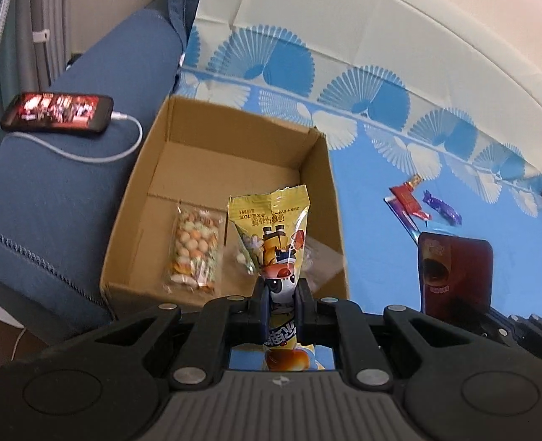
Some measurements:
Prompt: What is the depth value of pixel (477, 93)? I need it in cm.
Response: ~72.3 cm

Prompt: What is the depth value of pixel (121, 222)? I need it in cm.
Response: ~32.8 cm

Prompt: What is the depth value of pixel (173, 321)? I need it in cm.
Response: ~8.7 cm

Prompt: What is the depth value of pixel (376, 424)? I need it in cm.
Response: ~4.5 cm

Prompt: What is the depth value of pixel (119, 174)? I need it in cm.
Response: ~36.1 cm

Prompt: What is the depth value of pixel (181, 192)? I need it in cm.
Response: ~48.7 cm

